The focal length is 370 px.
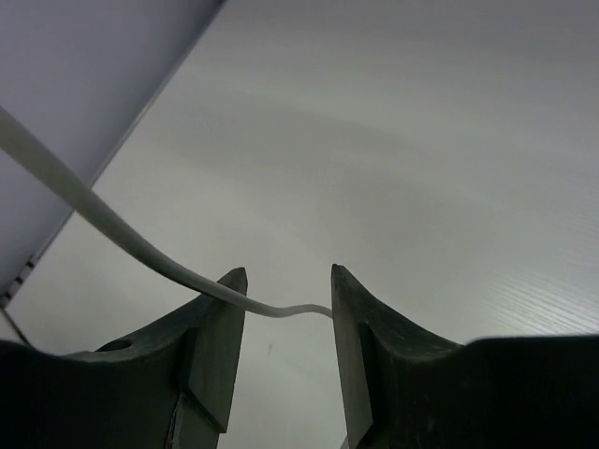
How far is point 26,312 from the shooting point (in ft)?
1.774

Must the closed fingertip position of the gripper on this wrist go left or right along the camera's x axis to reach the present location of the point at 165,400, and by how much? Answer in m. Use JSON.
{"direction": "left", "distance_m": 0.017}

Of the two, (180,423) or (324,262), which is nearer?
(180,423)

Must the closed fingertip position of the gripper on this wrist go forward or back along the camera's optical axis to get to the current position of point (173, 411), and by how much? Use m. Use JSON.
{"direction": "back", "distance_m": 0.086}

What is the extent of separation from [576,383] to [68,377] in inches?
1.98

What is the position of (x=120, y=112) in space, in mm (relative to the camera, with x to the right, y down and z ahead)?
(-327, -207, 662)

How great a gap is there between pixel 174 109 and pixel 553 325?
57.8cm

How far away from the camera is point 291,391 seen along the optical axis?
0.351 metres

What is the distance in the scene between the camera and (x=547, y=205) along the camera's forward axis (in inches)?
13.08

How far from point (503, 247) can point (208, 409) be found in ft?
1.049

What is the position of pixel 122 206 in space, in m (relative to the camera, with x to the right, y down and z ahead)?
(-0.269, -0.032, 0.553)

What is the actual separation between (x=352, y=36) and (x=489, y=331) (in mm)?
420

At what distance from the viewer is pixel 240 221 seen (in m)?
0.457

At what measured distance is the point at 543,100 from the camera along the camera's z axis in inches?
14.68

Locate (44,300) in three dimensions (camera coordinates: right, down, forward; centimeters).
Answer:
(-37.6, 10.8, 53.5)

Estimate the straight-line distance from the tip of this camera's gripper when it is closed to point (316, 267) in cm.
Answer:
24.6

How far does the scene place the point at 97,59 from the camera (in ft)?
1.975

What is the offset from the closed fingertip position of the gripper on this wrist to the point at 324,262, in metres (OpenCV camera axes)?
(0.029, 0.018, 0.243)

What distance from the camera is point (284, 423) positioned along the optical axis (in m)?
0.342

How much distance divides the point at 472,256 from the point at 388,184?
114 mm

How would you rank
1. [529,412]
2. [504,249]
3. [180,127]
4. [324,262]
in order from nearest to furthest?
[529,412] < [504,249] < [324,262] < [180,127]

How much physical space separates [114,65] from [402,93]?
491mm

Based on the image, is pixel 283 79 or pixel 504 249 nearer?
pixel 504 249

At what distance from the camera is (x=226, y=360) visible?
109mm

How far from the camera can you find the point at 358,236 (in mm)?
390

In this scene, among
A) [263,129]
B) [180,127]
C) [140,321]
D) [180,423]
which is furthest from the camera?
[180,127]

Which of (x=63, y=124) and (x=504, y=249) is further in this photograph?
(x=63, y=124)
